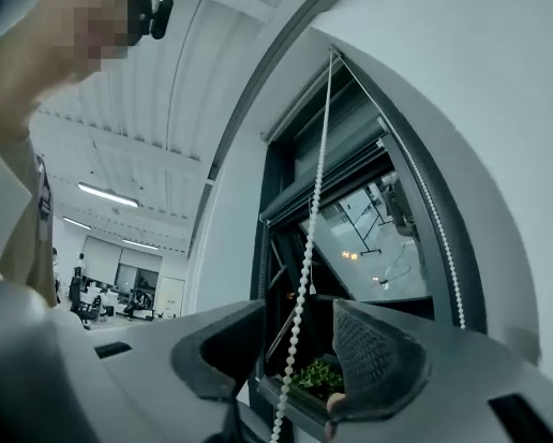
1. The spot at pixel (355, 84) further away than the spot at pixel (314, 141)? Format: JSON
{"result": false}
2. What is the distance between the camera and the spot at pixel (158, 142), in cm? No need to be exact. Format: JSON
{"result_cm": 160}
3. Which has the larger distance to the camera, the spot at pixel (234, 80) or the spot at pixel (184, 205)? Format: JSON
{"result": "spot at pixel (184, 205)"}
